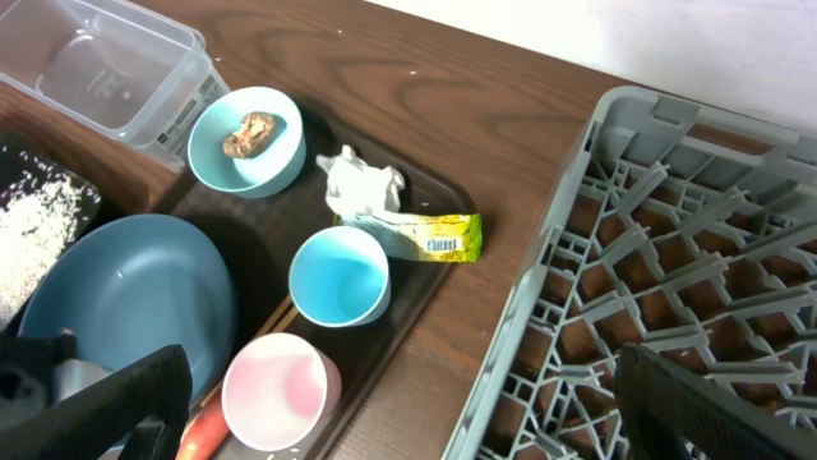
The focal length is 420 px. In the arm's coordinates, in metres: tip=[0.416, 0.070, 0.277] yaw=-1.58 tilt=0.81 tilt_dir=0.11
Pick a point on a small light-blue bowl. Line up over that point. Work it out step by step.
Small light-blue bowl: pixel (253, 178)
Where the gripper would land: (445, 388)
Offset right in the image ≈ -0.202 m
Offset up in the image ≈ 0.210 m
Image right, in the arm's axes = (cos(yaw), sin(yaw)) = (cos(-1.58), sin(-1.58)) = (-0.009, -1.000)
Image up, in the arm's axes = (-sin(yaw), cos(yaw)) = (1.000, -0.009)
Move = offset right × image right + offset up × image up = -0.202 × (-0.009, -1.000) + 0.210 × (1.000, -0.009) = (0.212, 0.200) m
Target = tip + move = (0.416, 0.070) + (0.212, 0.200) = (0.628, 0.270) m
Distance to move = √(0.212² + 0.200²) = 0.291 m
Already lined up (within 0.02 m)? 0.291 ≥ 0.02, so no
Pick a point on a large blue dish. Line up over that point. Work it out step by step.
Large blue dish: pixel (134, 289)
Where the gripper would land: (445, 388)
Offset right in the image ≈ -0.314 m
Offset up in the image ≈ 0.090 m
Image right, in the arm's axes = (cos(yaw), sin(yaw)) = (cos(-1.58), sin(-1.58)) = (-0.009, -1.000)
Image up, in the arm's axes = (-sin(yaw), cos(yaw)) = (1.000, -0.009)
Move = offset right × image right + offset up × image up = -0.314 × (-0.009, -1.000) + 0.090 × (1.000, -0.009) = (0.093, 0.313) m
Target = tip + move = (0.416, 0.070) + (0.093, 0.313) = (0.509, 0.383) m
Distance to move = √(0.093² + 0.313²) = 0.327 m
Already lined up (within 0.02 m)? 0.327 ≥ 0.02, so no
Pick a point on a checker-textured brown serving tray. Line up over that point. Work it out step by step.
Checker-textured brown serving tray: pixel (259, 229)
Where the gripper would land: (445, 388)
Offset right in the image ≈ -0.188 m
Offset up in the image ≈ 0.152 m
Image right, in the arm's axes = (cos(yaw), sin(yaw)) = (cos(-1.58), sin(-1.58)) = (-0.009, -1.000)
Image up, in the arm's axes = (-sin(yaw), cos(yaw)) = (1.000, -0.009)
Move = offset right × image right + offset up × image up = -0.188 × (-0.009, -1.000) + 0.152 × (1.000, -0.009) = (0.154, 0.187) m
Target = tip + move = (0.416, 0.070) + (0.154, 0.187) = (0.570, 0.257) m
Distance to move = √(0.154² + 0.187²) = 0.242 m
Already lined up (within 0.02 m)? 0.242 ≥ 0.02, so no
